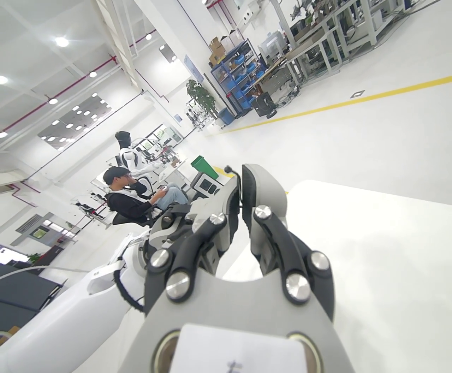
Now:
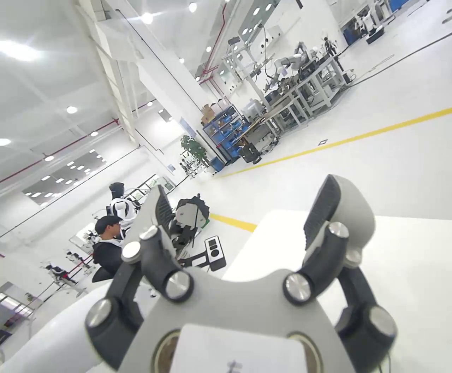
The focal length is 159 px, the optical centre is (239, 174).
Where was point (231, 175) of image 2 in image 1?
[242, 129]
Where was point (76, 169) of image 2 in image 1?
[82, 114]
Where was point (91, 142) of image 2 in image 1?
[92, 85]
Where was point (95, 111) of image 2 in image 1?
[88, 44]
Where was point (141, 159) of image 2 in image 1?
[146, 106]
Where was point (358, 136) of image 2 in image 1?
[408, 87]
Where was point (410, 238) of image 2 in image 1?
out of view
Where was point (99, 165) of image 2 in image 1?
[105, 112]
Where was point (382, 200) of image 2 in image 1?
[424, 170]
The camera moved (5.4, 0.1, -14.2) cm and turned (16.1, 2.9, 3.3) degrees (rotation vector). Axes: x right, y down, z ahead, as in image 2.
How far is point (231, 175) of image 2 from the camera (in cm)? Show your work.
Same point in image 1: (242, 129)
Lens distortion: small
Without the rotation = (242, 129) rotated by (-16.1, -2.9, -3.3) degrees = (233, 175)
Shift in x = 233 − 231 = 2 px, too small to triangulate
Estimated depth ≈ 441.0 cm
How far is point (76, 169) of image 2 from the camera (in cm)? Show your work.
Same point in image 1: (82, 114)
Lens distortion: small
Without the rotation = (82, 114) rotated by (-16.1, -2.9, -3.3) degrees = (73, 169)
Shift in x = 73 − 76 = -3 px, too small to triangulate
Estimated depth ≈ 568.6 cm
